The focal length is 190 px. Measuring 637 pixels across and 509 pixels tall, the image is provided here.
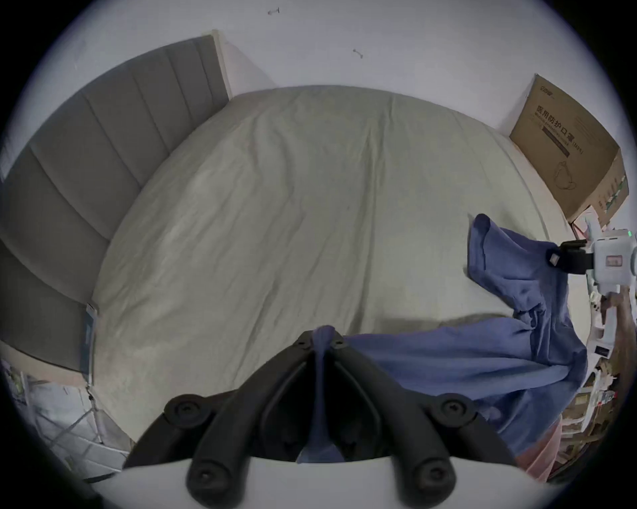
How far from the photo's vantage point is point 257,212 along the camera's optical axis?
0.848 feet

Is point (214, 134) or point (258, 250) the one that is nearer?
point (258, 250)

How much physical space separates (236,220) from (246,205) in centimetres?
3.0

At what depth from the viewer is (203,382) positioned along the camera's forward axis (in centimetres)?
15.4

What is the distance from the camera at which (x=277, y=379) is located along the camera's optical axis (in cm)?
6.2

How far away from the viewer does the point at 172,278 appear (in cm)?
21.5

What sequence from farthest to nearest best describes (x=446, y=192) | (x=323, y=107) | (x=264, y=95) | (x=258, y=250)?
1. (x=264, y=95)
2. (x=323, y=107)
3. (x=446, y=192)
4. (x=258, y=250)

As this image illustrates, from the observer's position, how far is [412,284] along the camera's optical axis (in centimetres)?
20.4

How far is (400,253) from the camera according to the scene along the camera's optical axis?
22.3 cm

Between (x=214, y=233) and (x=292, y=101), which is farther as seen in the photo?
(x=292, y=101)

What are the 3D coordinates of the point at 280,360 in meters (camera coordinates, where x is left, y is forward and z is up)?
(0.017, 0.076, -0.048)

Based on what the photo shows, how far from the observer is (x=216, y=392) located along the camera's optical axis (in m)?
0.15

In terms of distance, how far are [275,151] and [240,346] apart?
0.34 m

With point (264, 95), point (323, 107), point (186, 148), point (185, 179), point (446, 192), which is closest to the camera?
point (446, 192)

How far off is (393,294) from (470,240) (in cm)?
16.3

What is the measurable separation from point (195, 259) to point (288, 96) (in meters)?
0.66

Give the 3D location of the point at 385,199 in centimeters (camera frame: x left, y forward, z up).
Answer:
(-9.9, 26.5, 8.2)

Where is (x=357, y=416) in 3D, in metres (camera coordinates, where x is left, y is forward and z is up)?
(-0.016, 0.058, -0.066)

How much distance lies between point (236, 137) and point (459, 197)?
0.50m

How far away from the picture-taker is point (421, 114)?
46.3 cm

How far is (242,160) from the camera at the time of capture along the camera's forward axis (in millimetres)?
324

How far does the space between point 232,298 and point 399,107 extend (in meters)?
0.72

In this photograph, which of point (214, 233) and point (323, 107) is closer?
point (214, 233)
